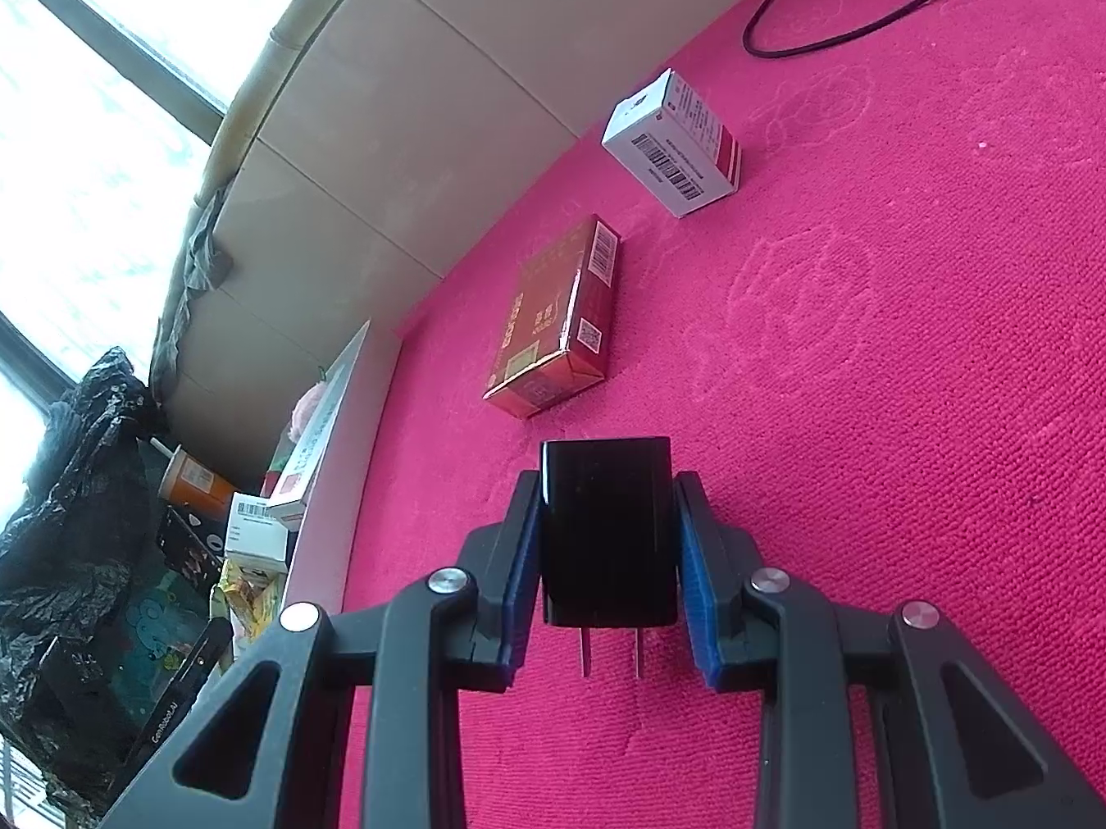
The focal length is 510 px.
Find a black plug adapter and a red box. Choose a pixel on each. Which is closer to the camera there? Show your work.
Black plug adapter: pixel (606, 527), depth ≈ 10.4 cm
Red box: pixel (553, 323), depth ≈ 19.9 cm
Compare the depths: 10.4 < 19.9
Closer to the camera: black plug adapter
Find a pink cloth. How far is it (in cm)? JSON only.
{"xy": [983, 372], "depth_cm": 8.9}
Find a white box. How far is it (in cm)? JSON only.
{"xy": [672, 143], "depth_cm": 18.4}
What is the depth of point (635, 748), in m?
0.097
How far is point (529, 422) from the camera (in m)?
0.217
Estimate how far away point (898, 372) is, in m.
0.106
